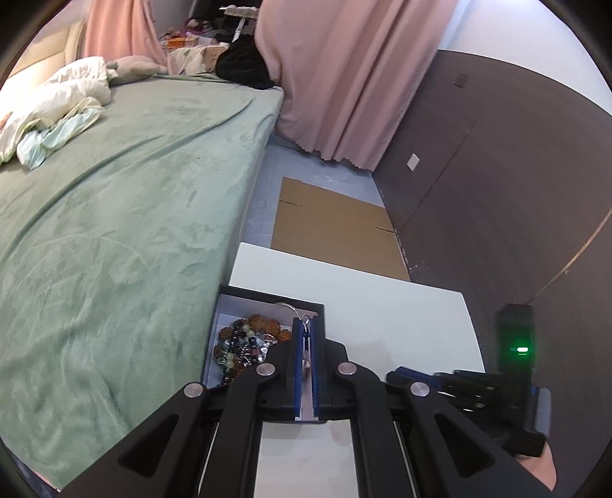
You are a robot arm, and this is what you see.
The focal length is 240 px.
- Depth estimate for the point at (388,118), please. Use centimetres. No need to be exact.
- 128 cm
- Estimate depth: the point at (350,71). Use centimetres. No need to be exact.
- 107 cm
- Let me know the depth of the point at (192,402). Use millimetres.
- 59 mm
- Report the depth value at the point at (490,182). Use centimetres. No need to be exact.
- 67 cm
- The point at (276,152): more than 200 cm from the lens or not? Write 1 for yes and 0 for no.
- 0
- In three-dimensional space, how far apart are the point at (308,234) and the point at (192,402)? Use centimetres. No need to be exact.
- 103 cm
